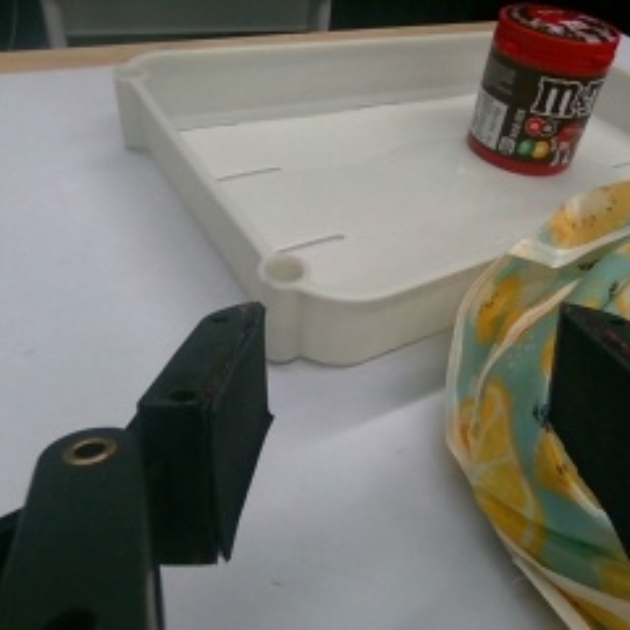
Prompt: If the camera panned left, would the red jar's distance from the centre of the view grow?
Response: yes

Prompt: If the goal is to get the red jar nearer the photo's vertical midline, should I tap its right or left side?
Response: right

